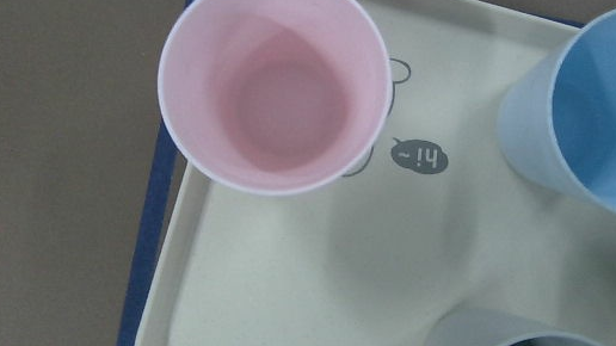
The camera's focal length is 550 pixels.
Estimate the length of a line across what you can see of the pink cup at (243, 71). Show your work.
Real span: about 7.7 cm
Opposite edges: (165, 46), (384, 118)
Span in pixels = sqrt((384 - 165)^2 + (118 - 46)^2) = 231 px
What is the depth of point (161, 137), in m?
0.262
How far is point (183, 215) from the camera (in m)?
0.254
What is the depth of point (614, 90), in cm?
25.8
